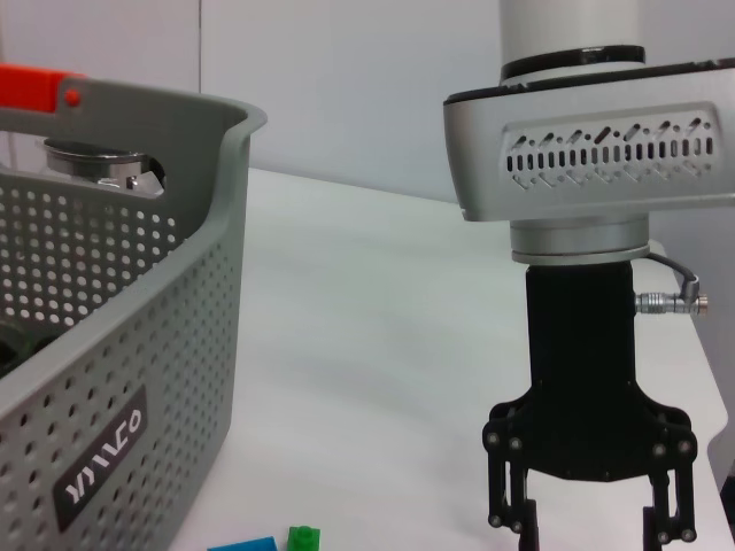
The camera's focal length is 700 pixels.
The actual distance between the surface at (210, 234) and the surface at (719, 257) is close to 74 centimetres.
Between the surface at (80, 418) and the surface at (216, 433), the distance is 16 centimetres.
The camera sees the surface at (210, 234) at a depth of 30 centimetres.
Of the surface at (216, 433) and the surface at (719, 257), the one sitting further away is the surface at (719, 257).
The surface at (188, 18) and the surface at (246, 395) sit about 59 centimetres from each other.
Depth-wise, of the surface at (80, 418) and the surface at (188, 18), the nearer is the surface at (80, 418).
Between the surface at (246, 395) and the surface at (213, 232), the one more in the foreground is the surface at (213, 232).
